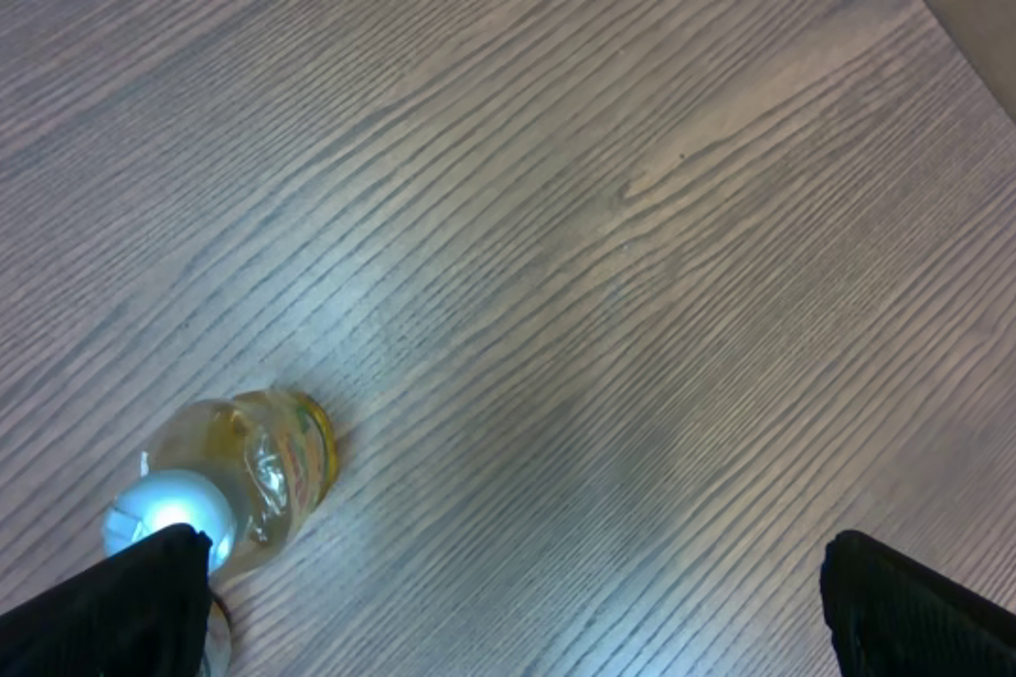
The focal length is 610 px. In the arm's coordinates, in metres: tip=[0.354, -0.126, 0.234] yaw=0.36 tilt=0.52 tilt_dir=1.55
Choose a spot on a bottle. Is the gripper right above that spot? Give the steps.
Bottle: pixel (241, 440)
Going straight down, the gripper lands at: (440, 422)
Error right in the picture ~ -0.075 m
Error up in the picture ~ 0.004 m
Picture right, in the arm's axes = (cos(yaw), sin(yaw)) = (cos(0.36), sin(0.36)) = (0.936, 0.352)
Picture up, in the arm's axes = (-sin(yaw), cos(yaw)) = (-0.352, 0.936)
Move = error right * picture right + error up * picture up = -0.075 * (0.936, 0.352) + 0.004 * (-0.352, 0.936) = (-0.072, -0.023) m
Target = tip + move = (0.354, -0.126) + (-0.072, -0.023) = (0.282, -0.149) m
Length of the move = sqrt((-0.072)**2 + (-0.023)**2) = 0.076 m
Lined up (within 0.02 m)? 0.076 >= 0.02, so no
